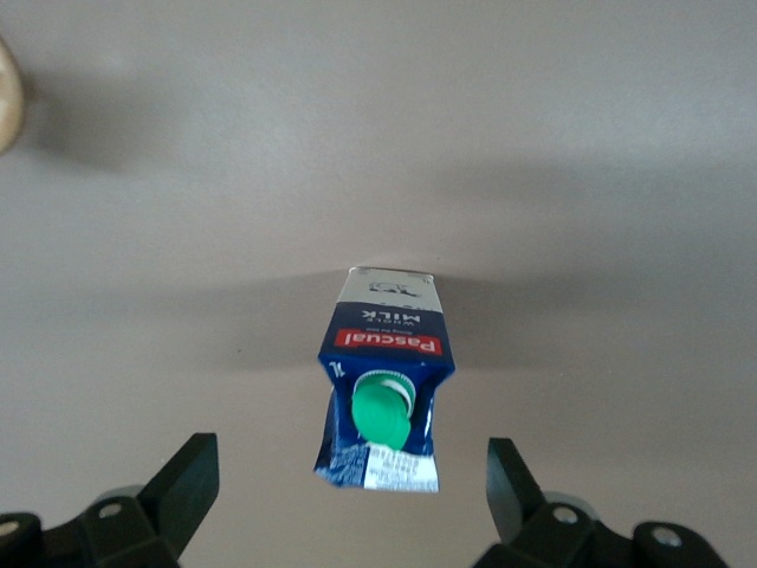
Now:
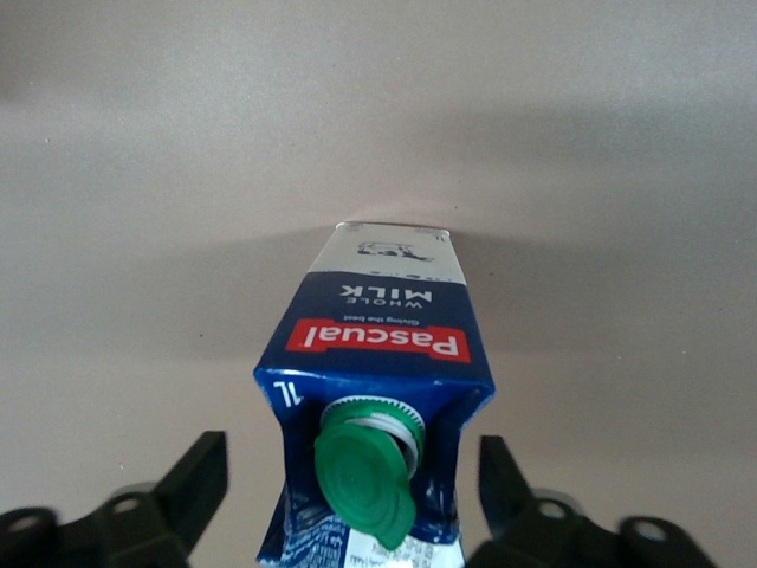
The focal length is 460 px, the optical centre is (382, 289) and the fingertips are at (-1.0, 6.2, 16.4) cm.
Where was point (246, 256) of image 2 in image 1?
[281, 290]
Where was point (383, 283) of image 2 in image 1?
[389, 310]
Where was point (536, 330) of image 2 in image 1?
[497, 352]
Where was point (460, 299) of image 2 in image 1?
[438, 321]
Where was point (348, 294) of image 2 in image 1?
[367, 316]
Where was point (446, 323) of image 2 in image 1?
[428, 333]
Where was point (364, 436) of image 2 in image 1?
[382, 391]
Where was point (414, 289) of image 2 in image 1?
[409, 314]
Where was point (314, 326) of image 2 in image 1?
[349, 333]
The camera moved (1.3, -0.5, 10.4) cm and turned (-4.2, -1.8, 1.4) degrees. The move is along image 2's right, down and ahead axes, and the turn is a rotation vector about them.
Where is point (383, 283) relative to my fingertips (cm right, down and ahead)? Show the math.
Match in image 1: (389, 310)
Lens distortion: small, but there's too little parallax to triangulate reliably
Estimated depth ≈ 19.4 cm
Right of the camera = (x - centre x) × depth / focal length = (383 - 382) × 19.4 / 460 = 0.0 cm
Down from the camera = (y - centre y) × depth / focal length = (283 - 289) × 19.4 / 460 = -0.3 cm
From the fingertips = (right, down, depth) - fingertips = (0.0, -0.3, 19.4) - (-1.0, 6.2, 16.4) = (1.0, -6.5, 3.0) cm
Is that point where the fingertips would close? no
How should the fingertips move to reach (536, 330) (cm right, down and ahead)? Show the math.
Match in image 1: (497, 352)
Lens distortion: small
Without the rotation = (497, 352) rotated by (4.2, 1.8, -1.4) degrees = (513, 315)
Shift in x = 513 - 536 = -23 px
Pixels from centre = 513 - 382 = 131 px
Depth = (focal length × move right - pixels from centre × move ahead) / shift = (460 × 1.3 - 131 × 10.4) / (-23) = (598 - 1362.4) / (-23) = -764.4 / (-23) = 33.2 cm
Right of the camera = (x - centre x) × depth / focal length = (536 - 382) × 33.2 / 460 = 11.1 cm
Down from the camera = (y - centre y) × depth / focal length = (330 - 289) × 33.2 / 460 = 3.0 cm
From the fingertips = (right, down, depth) - fingertips = (11.1, 3.0, 33.2) - (-1.0, 6.2, 16.4) = (12.1, -3.2, 16.8) cm
Is that point where the fingertips would close? no
